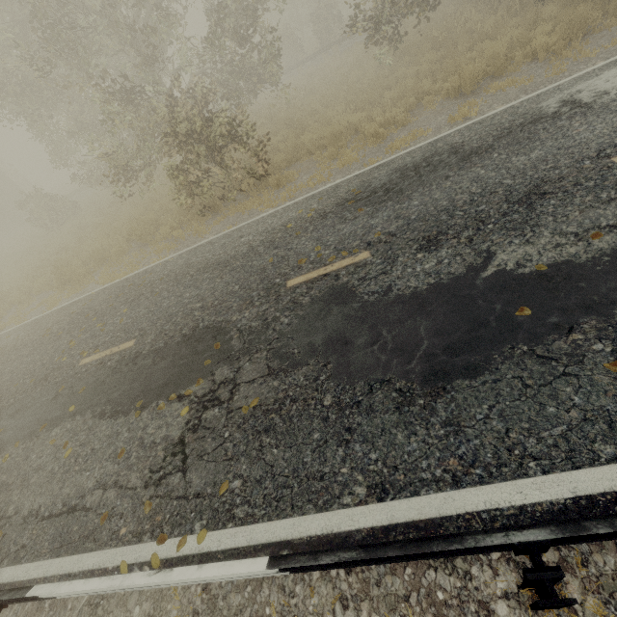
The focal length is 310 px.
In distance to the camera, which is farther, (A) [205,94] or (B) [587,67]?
(A) [205,94]

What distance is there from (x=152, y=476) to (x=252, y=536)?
174 centimetres

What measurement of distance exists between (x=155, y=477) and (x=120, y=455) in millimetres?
899

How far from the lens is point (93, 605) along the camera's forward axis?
342 centimetres

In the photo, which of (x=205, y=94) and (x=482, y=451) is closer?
(x=482, y=451)

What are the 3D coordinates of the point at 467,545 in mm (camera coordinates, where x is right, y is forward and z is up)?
(949, 1846, -1416)

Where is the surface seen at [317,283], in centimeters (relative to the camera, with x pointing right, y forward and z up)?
(15, 522, 42)

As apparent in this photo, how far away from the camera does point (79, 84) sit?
9500mm

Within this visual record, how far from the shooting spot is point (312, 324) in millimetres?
4629

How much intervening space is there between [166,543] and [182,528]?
0.22m

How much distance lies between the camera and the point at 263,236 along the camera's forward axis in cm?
739

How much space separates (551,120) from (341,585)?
7.78 meters

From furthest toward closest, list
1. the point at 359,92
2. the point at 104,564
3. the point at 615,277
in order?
1. the point at 359,92
2. the point at 104,564
3. the point at 615,277

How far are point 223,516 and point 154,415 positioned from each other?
2.09 meters

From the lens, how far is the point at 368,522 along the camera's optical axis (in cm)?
279

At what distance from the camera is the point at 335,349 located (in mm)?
4156

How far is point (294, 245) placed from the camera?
21.1ft

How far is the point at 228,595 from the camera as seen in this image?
296 centimetres

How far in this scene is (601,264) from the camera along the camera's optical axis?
341 cm

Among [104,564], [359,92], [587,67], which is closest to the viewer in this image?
[104,564]

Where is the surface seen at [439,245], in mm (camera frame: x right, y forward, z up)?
(1963, 4637, 949)

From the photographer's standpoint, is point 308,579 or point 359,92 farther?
point 359,92

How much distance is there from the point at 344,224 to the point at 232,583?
560 cm
